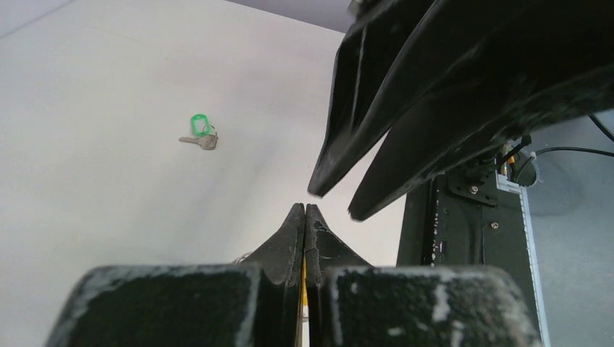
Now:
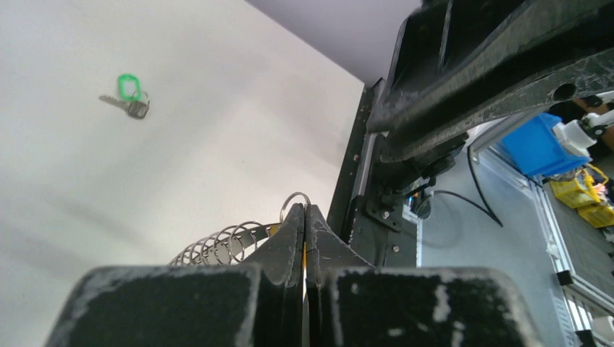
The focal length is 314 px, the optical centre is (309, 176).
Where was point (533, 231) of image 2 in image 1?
out of view
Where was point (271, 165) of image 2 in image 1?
hidden
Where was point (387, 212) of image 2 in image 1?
[474, 187]
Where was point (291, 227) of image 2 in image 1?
on the gripper
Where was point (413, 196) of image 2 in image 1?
[508, 163]
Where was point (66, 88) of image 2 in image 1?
[154, 138]
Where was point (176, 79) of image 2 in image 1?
[237, 106]
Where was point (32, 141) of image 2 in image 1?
[137, 186]
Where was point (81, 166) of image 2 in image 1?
[172, 199]
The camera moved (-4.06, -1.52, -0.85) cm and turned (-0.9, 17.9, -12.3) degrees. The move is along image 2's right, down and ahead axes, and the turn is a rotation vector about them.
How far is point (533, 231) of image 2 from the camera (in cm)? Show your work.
Same point in image 1: out of view, so can't triangulate
Depth by eye: about 71.2 cm
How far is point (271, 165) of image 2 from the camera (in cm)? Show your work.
Same point in image 1: hidden, so can't triangulate
Depth by eye: about 43.9 cm
